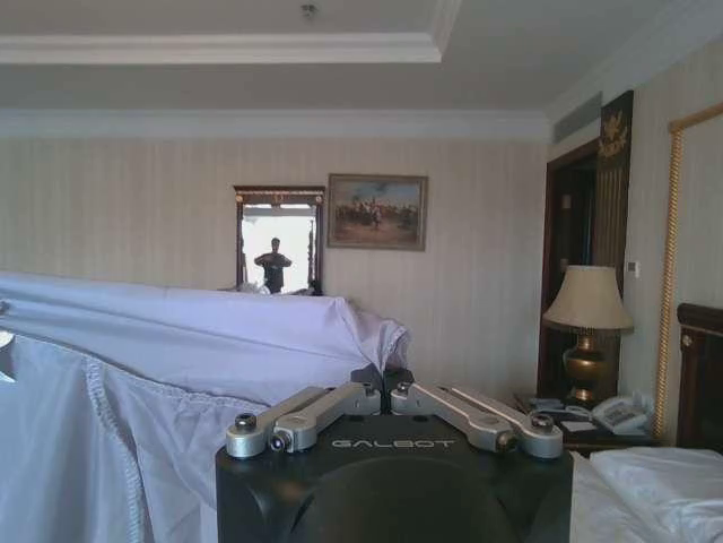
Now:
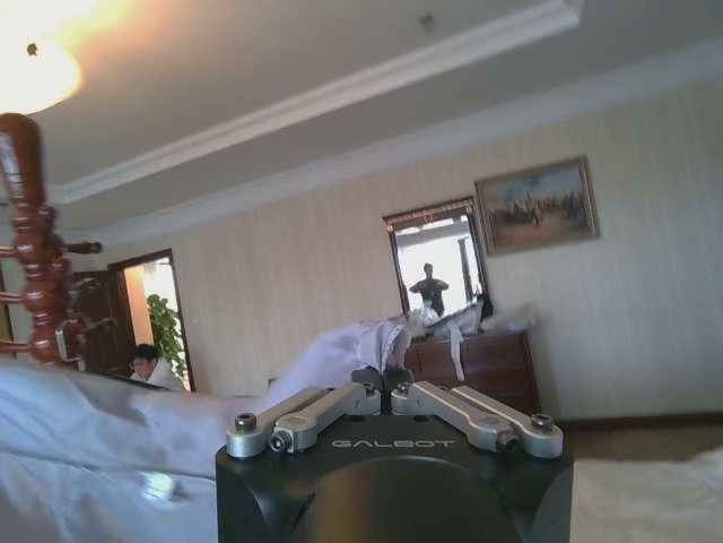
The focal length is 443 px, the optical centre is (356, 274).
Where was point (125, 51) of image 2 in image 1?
out of view
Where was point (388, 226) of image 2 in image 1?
[237, 196]
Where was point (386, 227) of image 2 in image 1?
[236, 197]
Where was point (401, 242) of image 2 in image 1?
[247, 214]
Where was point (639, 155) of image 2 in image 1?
[467, 188]
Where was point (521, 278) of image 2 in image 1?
[352, 273]
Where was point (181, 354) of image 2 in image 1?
out of view
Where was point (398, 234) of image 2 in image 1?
[246, 206]
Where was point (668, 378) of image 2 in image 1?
[450, 377]
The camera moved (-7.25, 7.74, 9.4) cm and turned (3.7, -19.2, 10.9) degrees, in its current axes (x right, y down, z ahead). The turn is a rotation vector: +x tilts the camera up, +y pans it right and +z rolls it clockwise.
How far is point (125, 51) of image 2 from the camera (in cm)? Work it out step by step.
Same point in image 1: out of view, so can't triangulate
Depth by eye ≈ 203.5 cm
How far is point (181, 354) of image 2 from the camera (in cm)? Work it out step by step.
Same point in image 1: out of view, so can't triangulate
Depth by eye ≈ 466.2 cm
